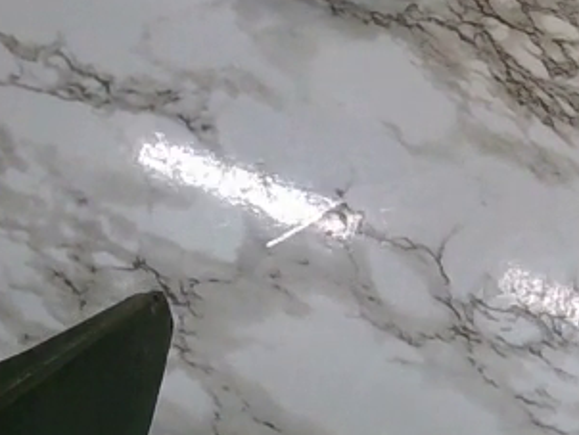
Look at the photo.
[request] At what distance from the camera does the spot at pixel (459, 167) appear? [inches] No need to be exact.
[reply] Approximately 13 in.
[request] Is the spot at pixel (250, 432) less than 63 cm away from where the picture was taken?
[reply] Yes.
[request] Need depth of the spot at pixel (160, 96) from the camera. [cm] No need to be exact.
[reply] Approximately 34 cm.
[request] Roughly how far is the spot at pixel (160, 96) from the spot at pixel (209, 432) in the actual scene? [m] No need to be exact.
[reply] Approximately 0.15 m.
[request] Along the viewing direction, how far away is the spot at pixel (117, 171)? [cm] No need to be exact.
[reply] Approximately 34 cm.
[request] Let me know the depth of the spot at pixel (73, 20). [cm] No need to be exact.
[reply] Approximately 35 cm.
